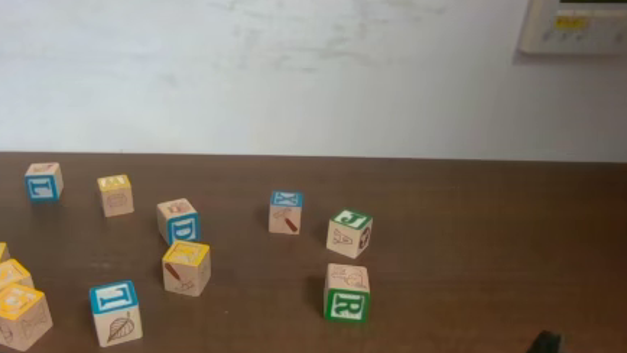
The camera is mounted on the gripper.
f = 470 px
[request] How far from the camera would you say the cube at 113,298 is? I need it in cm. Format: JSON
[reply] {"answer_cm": 32.4}
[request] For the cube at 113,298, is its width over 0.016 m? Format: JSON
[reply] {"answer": true}
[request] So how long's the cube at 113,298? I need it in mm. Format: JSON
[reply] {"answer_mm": 41}
